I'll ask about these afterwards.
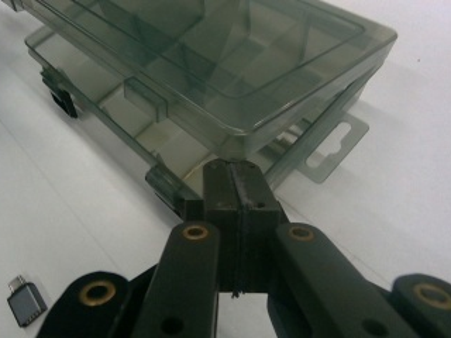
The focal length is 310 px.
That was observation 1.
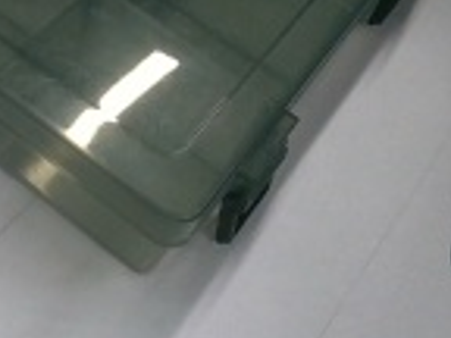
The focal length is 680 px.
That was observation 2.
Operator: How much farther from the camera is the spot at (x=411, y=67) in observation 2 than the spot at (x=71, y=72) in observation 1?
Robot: 87 mm
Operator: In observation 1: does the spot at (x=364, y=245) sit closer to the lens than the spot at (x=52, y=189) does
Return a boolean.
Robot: True
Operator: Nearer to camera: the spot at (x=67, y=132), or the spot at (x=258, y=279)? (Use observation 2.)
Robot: The spot at (x=67, y=132)
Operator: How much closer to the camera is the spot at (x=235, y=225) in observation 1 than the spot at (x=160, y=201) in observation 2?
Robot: 88 mm
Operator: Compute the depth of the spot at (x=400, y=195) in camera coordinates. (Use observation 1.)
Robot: 176 mm
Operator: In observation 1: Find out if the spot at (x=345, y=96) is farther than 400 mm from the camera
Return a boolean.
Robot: False
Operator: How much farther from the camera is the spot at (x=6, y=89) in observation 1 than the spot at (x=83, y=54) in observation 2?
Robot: 61 mm
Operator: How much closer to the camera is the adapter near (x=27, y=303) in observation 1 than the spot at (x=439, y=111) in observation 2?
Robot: 116 mm
